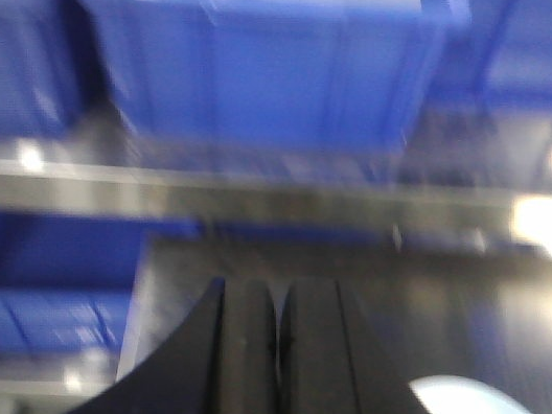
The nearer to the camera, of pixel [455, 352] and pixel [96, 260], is pixel [455, 352].
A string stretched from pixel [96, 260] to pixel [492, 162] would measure 776 millimeters.
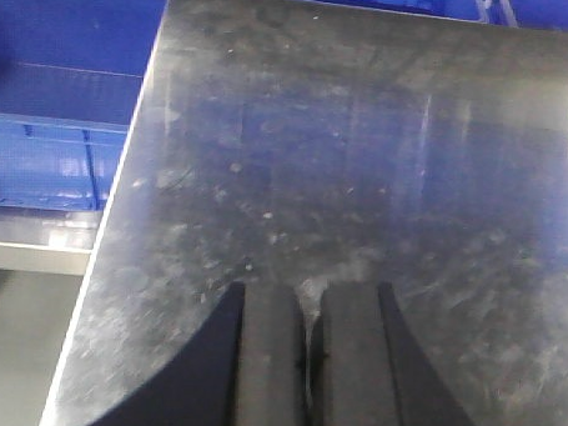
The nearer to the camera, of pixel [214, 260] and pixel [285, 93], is pixel [214, 260].
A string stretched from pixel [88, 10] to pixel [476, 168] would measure 757 millimeters.
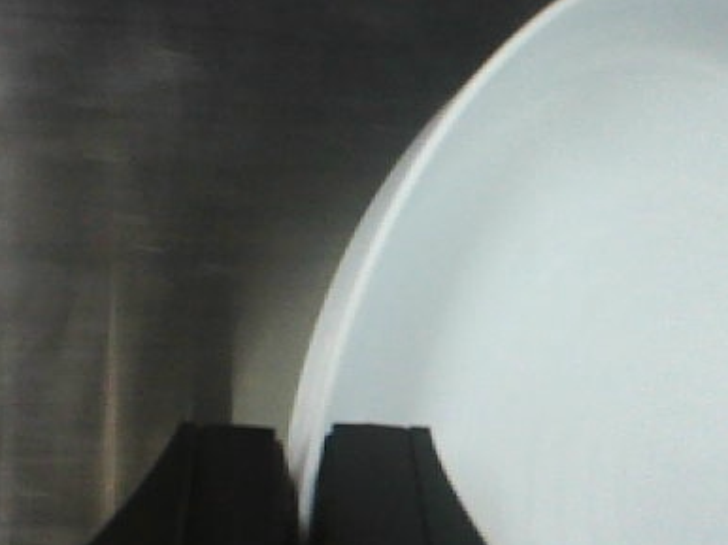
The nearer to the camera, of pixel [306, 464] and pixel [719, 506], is pixel [306, 464].
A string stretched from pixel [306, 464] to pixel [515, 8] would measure 199 millimeters.
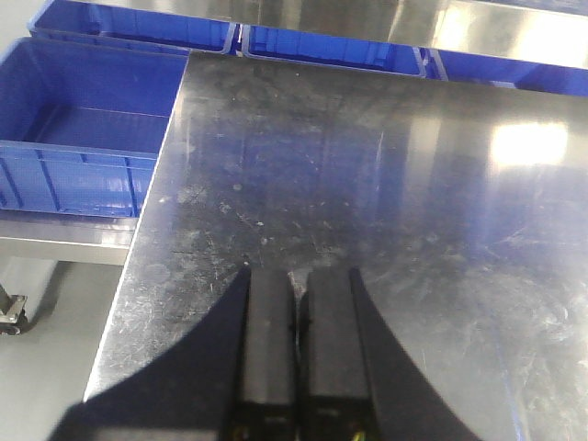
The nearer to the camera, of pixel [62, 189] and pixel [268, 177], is pixel [268, 177].
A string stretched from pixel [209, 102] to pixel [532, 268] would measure 330 millimeters.
